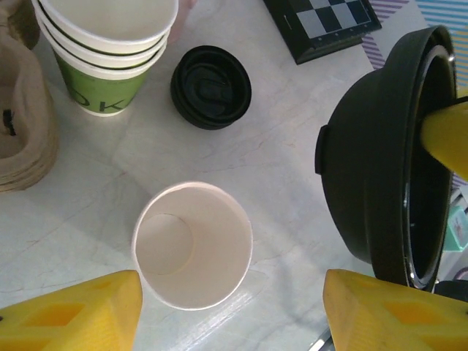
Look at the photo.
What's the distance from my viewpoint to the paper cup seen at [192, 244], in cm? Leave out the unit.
30.9
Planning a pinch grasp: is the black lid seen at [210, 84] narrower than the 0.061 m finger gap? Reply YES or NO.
NO
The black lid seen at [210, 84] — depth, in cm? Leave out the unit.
33.2
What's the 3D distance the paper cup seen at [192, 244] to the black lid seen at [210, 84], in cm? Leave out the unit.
18.2
